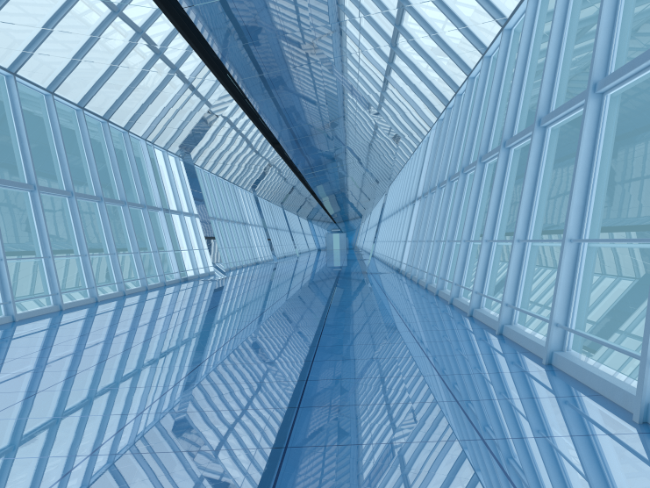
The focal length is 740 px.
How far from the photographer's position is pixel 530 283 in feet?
66.4

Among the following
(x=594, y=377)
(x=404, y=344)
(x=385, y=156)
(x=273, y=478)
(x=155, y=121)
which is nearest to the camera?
(x=273, y=478)

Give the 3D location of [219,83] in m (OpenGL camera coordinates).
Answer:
(-1.74, 2.56, -12.08)

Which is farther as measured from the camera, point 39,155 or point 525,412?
point 39,155

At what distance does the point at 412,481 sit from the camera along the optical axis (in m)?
3.64

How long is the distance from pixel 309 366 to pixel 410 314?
4.33 meters

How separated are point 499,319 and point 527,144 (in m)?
15.0

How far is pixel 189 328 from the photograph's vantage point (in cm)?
1042

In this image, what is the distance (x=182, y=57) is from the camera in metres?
10.4

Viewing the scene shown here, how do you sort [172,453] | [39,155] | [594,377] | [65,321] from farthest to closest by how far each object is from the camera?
[39,155]
[65,321]
[594,377]
[172,453]

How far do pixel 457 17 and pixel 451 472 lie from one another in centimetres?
862

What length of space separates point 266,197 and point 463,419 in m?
52.8

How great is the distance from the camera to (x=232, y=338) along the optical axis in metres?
9.15

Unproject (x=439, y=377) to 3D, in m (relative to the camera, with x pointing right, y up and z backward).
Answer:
(0.85, -0.94, -6.07)

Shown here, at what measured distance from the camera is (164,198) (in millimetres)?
41833

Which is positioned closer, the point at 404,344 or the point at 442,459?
the point at 442,459

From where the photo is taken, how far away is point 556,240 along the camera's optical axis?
6884 mm

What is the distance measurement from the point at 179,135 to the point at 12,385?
15.6 m

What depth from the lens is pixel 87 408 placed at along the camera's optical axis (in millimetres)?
5539

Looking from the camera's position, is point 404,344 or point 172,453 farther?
point 404,344

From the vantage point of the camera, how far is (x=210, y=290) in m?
19.0

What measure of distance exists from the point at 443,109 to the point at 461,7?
33.6ft

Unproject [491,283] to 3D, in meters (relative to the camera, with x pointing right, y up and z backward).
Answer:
(4.18, -0.91, -19.68)
